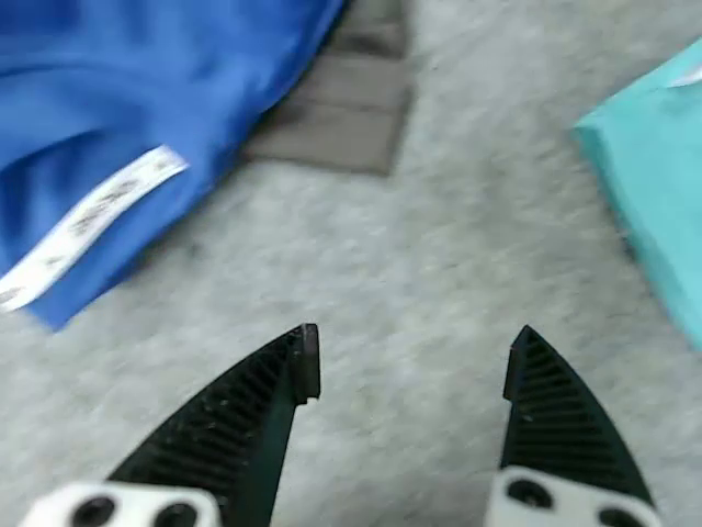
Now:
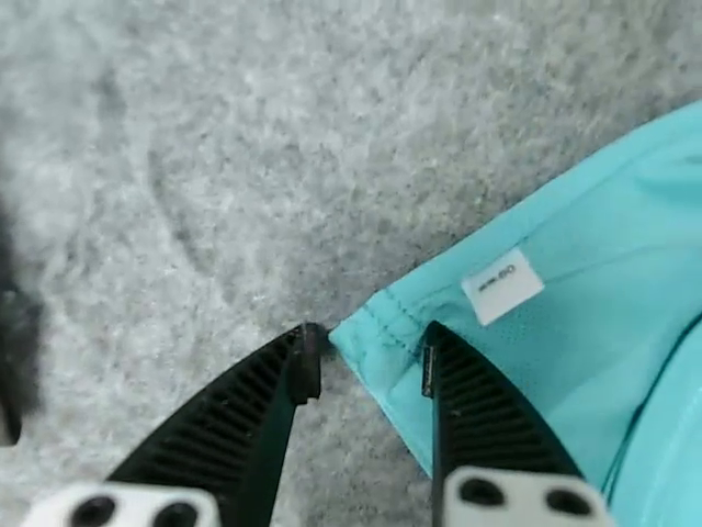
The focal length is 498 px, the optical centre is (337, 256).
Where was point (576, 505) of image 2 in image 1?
on the gripper
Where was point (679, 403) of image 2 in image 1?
out of view
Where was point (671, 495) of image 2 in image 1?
out of view
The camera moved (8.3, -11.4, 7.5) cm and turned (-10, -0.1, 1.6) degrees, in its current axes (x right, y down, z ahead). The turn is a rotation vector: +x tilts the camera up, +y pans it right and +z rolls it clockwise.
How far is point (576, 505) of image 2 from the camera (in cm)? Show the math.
Match in image 1: it moves with the camera, so can't triangulate
Depth by eye ~ 7.5 cm
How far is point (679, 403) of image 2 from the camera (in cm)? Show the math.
Match in image 1: out of view, so can't triangulate
Depth by eye ~ 13.3 cm
